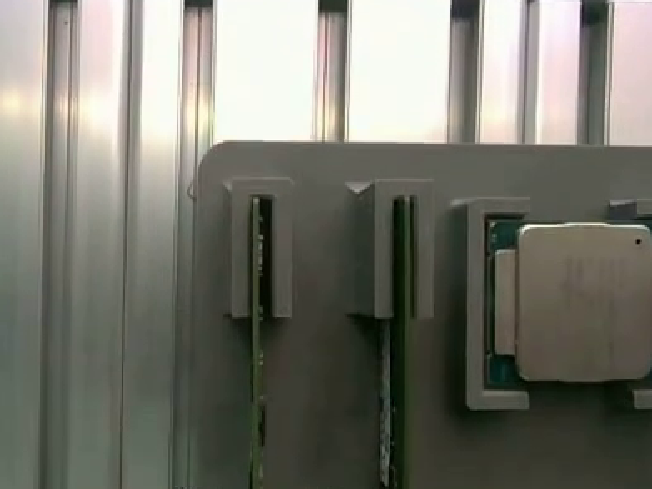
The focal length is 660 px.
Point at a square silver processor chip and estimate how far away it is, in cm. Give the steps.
Position in the image: (584, 302)
Edges: (585, 222), (585, 381)
Apparent size = 381 - 222 = 159 px
Physical size ~ 4.3 cm
Distance from the camera = focal length * physical size / apparent size = 660 * 4.3 / 159 = 17.8 cm
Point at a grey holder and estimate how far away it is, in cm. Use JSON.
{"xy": [536, 483], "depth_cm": 19.1}
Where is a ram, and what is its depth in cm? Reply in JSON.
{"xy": [257, 332], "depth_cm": 16.5}
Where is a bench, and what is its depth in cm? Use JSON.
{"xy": [4, 316], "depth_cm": 19.4}
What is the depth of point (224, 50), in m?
0.193
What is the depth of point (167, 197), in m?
0.195
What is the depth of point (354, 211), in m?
0.188
